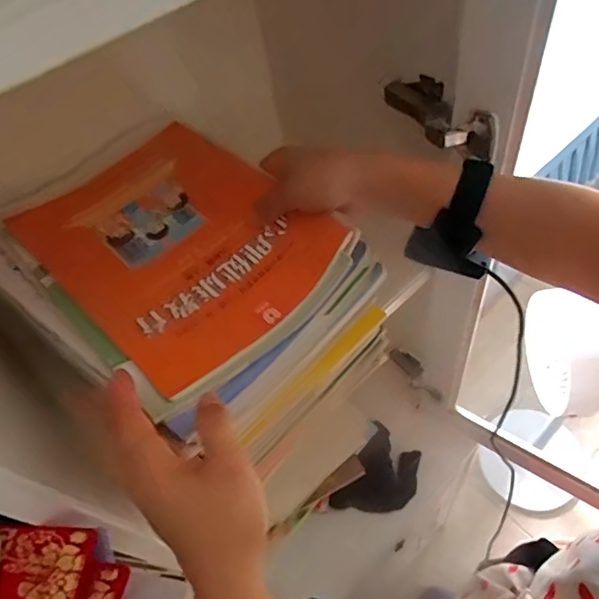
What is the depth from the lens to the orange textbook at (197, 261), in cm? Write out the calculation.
Opposite edges: (116, 162), (273, 330)
True size parallel to the image plane ~ 19.2 cm
Size in pixels = sqrt((273 - 116)**2 + (330 - 162)**2) = 230 px
Focal length ~ 500 px
Distance = focal length * true size / size in pixels = 500 * 19.2 / 230 = 41.7 cm
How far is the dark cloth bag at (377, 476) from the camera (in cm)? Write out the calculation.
Opposite edges: (380, 422), (329, 508)
True size parallel to the image plane ~ 16.5 cm
Size in pixels = sqrt((380 - 329)**2 + (508 - 422)**2) = 100 px
Distance = focal length * true size / size in pixels = 500 * 16.5 / 100 = 82.5 cm
